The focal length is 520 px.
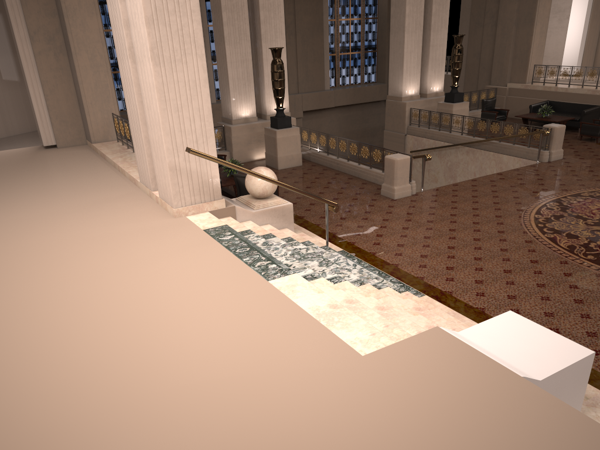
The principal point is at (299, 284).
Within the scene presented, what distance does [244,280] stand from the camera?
5181 millimetres

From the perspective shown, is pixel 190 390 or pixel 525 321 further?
pixel 525 321

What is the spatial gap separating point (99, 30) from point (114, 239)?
667 cm

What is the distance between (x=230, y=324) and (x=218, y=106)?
1711 cm

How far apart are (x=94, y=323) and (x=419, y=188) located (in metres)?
13.6

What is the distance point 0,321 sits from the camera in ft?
15.3

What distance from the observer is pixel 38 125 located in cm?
1145

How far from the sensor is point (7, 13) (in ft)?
34.9

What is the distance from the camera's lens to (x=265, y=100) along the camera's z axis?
13913mm

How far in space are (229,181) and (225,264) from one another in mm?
5419

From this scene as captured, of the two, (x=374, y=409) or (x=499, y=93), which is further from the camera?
(x=499, y=93)

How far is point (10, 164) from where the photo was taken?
10.5 m

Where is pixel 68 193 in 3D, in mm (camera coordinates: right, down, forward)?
(-3762, -1481, 8381)

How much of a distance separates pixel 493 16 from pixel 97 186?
625 inches

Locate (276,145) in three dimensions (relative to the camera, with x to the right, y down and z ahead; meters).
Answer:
(-0.59, -3.46, 12.81)

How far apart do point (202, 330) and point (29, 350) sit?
139 cm

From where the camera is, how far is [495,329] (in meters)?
4.45

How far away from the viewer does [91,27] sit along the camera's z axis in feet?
34.9

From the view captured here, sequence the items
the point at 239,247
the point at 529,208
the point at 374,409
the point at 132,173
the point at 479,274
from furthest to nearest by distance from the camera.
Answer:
the point at 529,208
the point at 132,173
the point at 479,274
the point at 239,247
the point at 374,409

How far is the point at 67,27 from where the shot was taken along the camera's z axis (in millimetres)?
10421

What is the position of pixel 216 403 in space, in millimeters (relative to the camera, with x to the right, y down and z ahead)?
(-565, 807, 3495)

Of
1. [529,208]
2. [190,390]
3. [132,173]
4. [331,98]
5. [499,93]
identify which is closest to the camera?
[190,390]

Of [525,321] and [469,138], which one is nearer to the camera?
[525,321]
